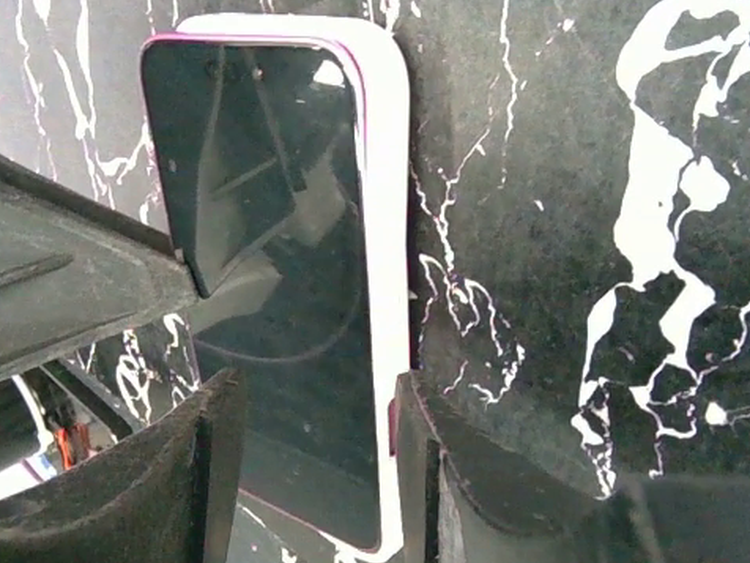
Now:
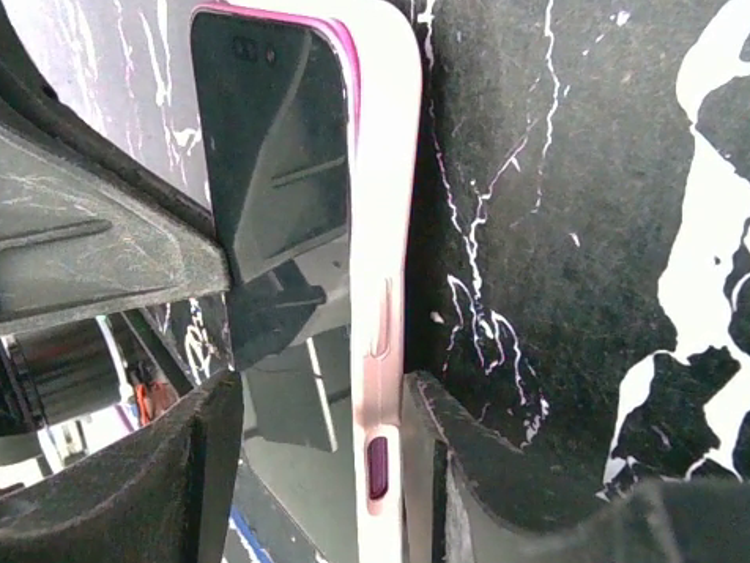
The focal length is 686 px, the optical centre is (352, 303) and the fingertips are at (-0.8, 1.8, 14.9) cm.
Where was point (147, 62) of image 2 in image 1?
[63, 97]
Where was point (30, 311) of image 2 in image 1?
out of view
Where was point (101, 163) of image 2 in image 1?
[47, 198]
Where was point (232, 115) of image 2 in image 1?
[193, 138]
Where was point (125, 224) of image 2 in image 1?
[87, 256]
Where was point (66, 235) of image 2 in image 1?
[25, 276]
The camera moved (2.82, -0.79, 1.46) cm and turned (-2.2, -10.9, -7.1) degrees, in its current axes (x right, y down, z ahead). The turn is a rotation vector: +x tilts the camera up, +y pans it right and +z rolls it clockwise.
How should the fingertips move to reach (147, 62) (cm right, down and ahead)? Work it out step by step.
Same point in image 1: (63, 97)
Lens distortion: small
Without the rotation = (63, 97) rotated by (2.2, 10.9, 7.1) degrees = (231, 55)
Parallax in x = 231 - 147 = 84 px
Pixels from centre = 231 - 352 = -121 px
Depth = (focal length × move right - pixels from centre × move ahead) / parallax = (686 × 2.82 - (-121) × 1.46) / 84 = (1934.52 - (-176.66)) / 84 = 2111.18 / 84 = 25.1 cm
Right of the camera = (x - centre x) × depth / focal length = (147 - 352) × 25.1 / 686 = -7.5 cm
Down from the camera = (y - centre y) × depth / focal length = (62 - 303) × 25.1 / 686 = -8.8 cm
From the fingertips = (right, down, depth) - fingertips = (-7.5, -8.8, 25.1) - (-0.8, 1.8, 14.9) = (-6.7, -10.6, 10.2) cm
Between the fingers? no
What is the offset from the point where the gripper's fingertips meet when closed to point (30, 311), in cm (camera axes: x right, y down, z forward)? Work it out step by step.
Same point in image 1: out of view, so can't triangulate
Depth ≈ 19.0 cm
Right of the camera = (x - centre x) × depth / focal length = (30 - 352) × 19.0 / 686 = -8.9 cm
Down from the camera = (y - centre y) × depth / focal length = (311 - 303) × 19.0 / 686 = 0.2 cm
From the fingertips = (right, down, depth) - fingertips = (-8.9, 0.2, 19.0) - (-0.8, 1.8, 14.9) = (-8.1, -1.6, 4.1) cm
Between the fingers? no
